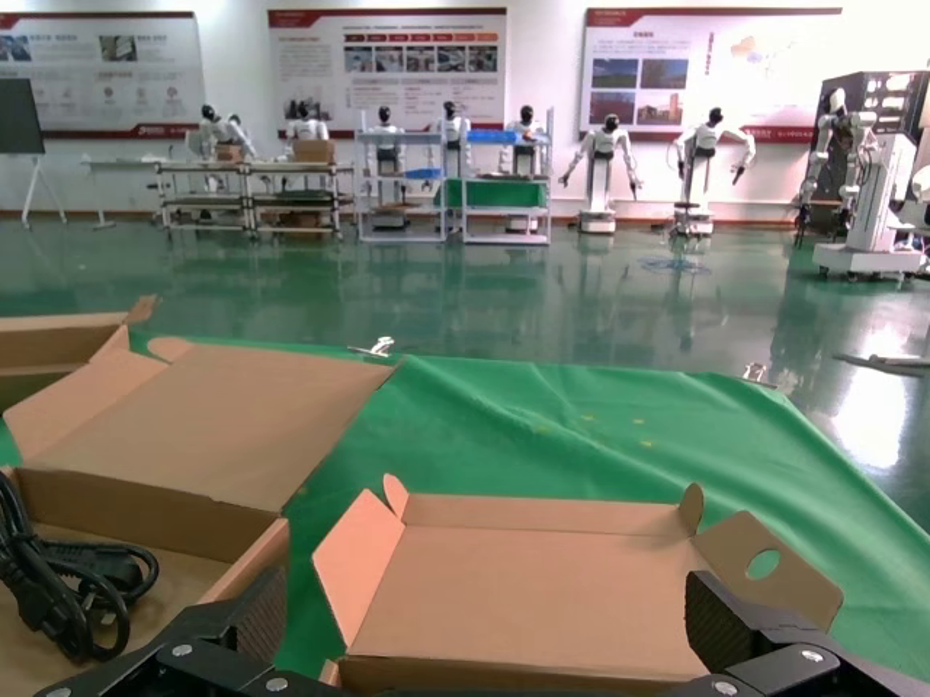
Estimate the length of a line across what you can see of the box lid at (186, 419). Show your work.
True size: about 26.7 cm
Edges: (30, 398), (337, 440)
Apparent size = sqrt((337 - 30)^2 + (440 - 398)^2) = 310 px
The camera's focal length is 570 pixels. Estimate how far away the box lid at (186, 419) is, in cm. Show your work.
Depth = focal length * true size / apparent size = 570 * 26.7 / 310 = 49.1 cm
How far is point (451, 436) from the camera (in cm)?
62.4
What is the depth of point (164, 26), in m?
5.50
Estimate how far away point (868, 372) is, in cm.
259.4
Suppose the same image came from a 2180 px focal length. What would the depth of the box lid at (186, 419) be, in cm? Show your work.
Depth = focal length * true size / apparent size = 2180 * 26.7 / 310 = 187.8 cm
